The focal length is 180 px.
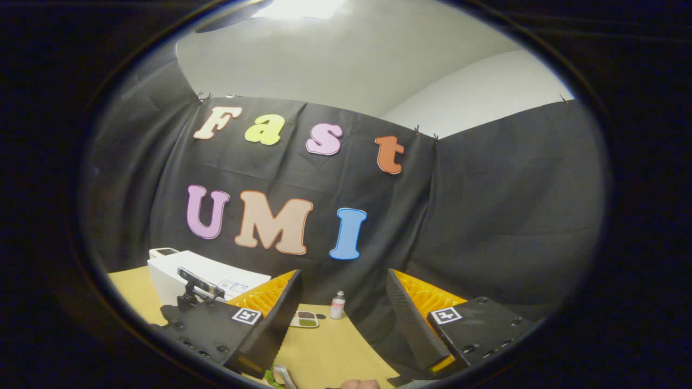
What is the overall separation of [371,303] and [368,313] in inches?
3.51

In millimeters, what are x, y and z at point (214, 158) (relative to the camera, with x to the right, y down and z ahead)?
(-725, -249, 719)

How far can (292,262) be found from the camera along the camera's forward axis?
2.506 ft

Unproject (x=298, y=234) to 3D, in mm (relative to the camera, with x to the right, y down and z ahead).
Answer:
(-231, 202, 793)

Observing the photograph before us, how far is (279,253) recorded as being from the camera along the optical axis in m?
0.755

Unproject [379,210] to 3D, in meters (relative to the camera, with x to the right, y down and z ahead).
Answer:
(0.178, 0.078, 0.924)

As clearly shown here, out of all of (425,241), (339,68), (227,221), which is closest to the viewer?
(227,221)

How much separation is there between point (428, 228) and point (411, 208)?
170 millimetres

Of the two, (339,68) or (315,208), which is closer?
(315,208)

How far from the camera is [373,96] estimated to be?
5.891 feet

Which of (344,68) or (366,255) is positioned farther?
(344,68)

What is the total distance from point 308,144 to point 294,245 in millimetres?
597

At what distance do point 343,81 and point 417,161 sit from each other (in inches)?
58.06

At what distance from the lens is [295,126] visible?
87.6cm

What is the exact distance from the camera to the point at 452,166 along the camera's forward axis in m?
0.823

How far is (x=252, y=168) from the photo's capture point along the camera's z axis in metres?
0.781

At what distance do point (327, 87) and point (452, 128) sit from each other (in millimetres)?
1550

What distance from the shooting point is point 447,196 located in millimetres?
812

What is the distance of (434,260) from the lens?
74.8 cm

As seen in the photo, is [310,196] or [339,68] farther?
[339,68]

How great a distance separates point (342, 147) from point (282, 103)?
51.7 cm

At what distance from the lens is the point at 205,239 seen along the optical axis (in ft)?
2.137

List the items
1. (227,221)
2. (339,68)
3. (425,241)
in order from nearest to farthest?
1. (227,221)
2. (425,241)
3. (339,68)
